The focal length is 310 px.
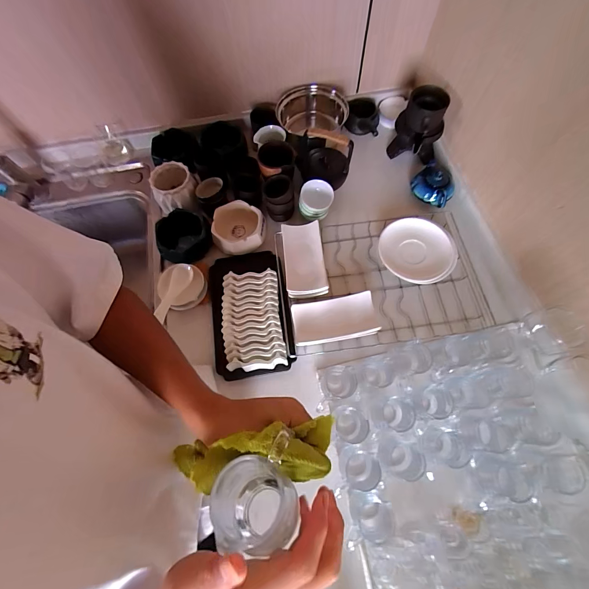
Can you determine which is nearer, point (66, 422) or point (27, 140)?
point (66, 422)

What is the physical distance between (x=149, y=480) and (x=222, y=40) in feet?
3.101

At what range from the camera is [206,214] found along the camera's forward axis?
0.682 meters

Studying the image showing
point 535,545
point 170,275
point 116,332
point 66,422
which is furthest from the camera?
point 170,275

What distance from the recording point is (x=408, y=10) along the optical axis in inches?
26.36

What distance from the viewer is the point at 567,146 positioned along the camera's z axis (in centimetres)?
44.6

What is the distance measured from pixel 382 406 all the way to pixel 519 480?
0.224 metres

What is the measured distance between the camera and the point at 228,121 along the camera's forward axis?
31.05 inches

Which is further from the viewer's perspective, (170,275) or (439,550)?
(170,275)

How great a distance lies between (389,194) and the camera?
72.2 cm

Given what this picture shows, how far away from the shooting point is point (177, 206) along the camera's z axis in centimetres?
67.0

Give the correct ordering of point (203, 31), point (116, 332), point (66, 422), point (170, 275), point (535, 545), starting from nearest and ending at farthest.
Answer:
point (66, 422) → point (116, 332) → point (535, 545) → point (170, 275) → point (203, 31)

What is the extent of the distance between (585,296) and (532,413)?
0.195m

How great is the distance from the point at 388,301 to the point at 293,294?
196 mm

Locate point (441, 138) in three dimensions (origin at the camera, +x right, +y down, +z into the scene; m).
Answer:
(0.351, -0.373, 0.711)

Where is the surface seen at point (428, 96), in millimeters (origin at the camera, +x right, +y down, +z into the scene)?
(291, -429, 642)

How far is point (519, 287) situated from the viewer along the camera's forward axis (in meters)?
0.592

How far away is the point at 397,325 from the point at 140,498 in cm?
48.1

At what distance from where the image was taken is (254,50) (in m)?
0.770

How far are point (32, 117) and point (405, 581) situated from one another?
1.140 metres

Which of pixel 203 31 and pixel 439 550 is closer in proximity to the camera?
pixel 439 550

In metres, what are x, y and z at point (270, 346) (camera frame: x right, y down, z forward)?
(-0.042, 0.091, 0.547)

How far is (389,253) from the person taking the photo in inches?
24.57
